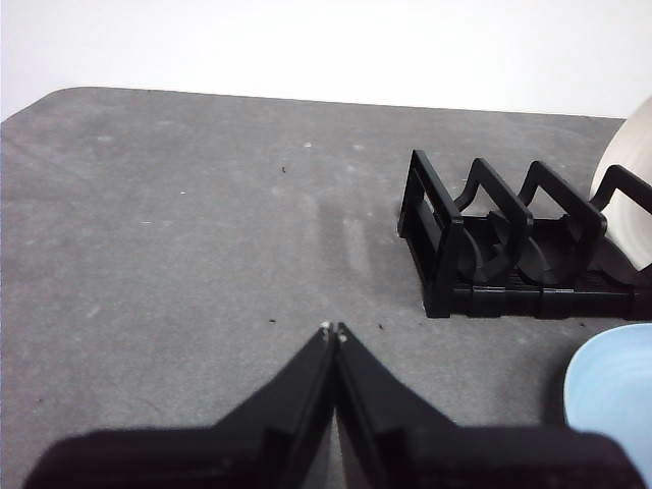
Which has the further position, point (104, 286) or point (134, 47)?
point (134, 47)

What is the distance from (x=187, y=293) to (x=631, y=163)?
393 mm

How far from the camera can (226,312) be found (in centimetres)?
31.4

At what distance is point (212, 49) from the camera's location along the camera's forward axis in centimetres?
70.5

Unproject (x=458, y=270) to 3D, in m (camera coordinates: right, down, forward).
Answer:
(0.088, 0.018, 0.327)

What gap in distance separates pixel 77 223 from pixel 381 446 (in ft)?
1.29

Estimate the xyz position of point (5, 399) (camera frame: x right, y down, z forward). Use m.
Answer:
(-0.173, 0.081, 0.243)

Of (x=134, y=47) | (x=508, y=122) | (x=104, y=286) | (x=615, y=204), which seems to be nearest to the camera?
(x=104, y=286)

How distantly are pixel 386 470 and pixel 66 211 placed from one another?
1.378 ft

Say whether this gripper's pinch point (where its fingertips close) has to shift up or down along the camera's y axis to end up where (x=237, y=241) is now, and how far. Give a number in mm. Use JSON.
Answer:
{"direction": "up", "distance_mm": 30}

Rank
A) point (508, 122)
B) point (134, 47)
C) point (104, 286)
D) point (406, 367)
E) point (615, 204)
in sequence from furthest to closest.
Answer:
point (508, 122) > point (134, 47) > point (615, 204) > point (104, 286) > point (406, 367)

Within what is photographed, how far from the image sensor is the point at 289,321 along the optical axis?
1.022 feet

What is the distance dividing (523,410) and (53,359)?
272 millimetres

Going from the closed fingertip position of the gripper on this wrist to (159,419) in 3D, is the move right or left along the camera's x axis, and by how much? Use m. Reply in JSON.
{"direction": "left", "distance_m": 0.091}

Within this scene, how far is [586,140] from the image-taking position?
0.69 m

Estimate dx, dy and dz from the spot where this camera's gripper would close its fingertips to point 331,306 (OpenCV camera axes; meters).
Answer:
(-0.001, 0.016, 0.196)

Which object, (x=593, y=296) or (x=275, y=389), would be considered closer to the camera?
(x=275, y=389)

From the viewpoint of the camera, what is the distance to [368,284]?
1.161 ft

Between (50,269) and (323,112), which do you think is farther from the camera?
(323,112)

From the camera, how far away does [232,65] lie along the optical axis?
72.0 centimetres

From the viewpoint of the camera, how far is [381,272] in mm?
370

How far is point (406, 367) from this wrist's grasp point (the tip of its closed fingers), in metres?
0.17

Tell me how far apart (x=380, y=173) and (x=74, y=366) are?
1.201ft

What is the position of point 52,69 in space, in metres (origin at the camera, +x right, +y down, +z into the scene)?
(-0.424, -0.265, 0.699)

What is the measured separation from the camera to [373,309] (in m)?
0.33

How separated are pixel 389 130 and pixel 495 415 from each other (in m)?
0.47

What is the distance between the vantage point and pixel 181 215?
1.364ft
